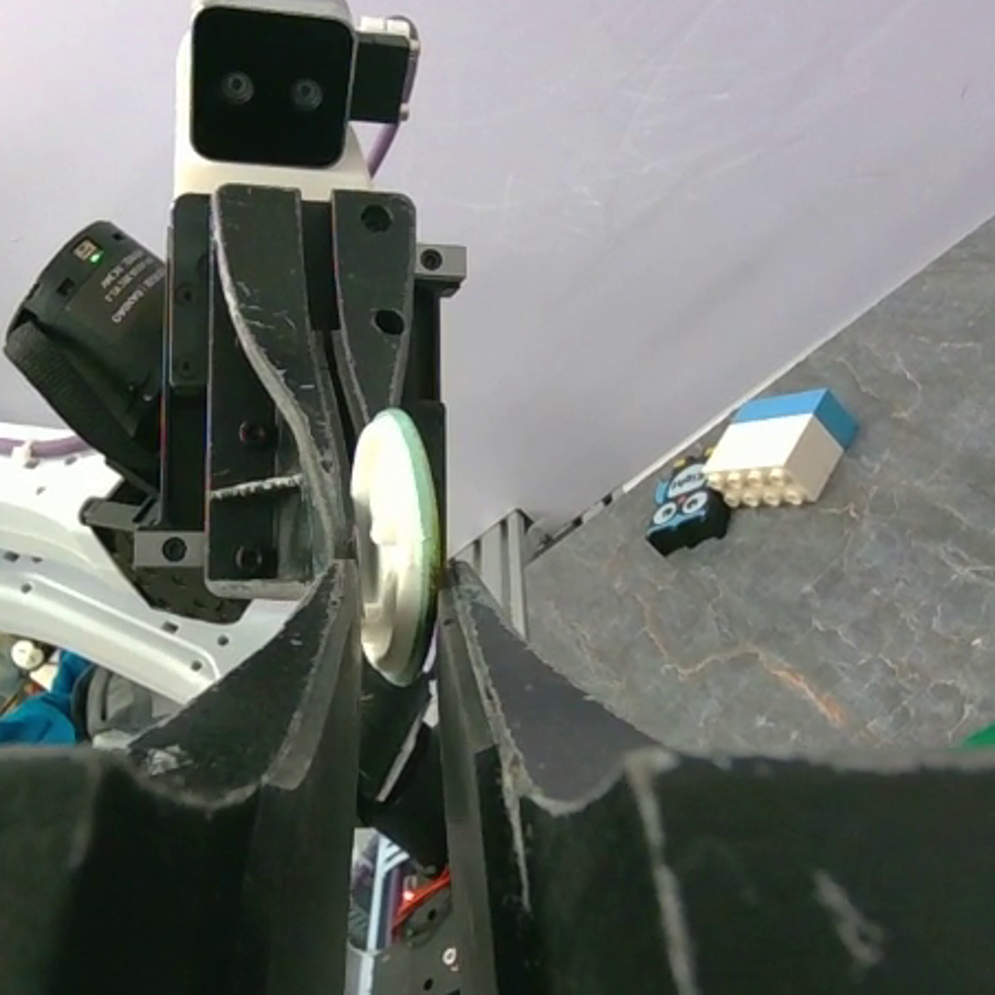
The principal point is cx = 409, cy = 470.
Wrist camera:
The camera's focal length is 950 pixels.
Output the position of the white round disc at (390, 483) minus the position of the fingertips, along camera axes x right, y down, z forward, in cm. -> [-0.1, -1.5, -0.8]
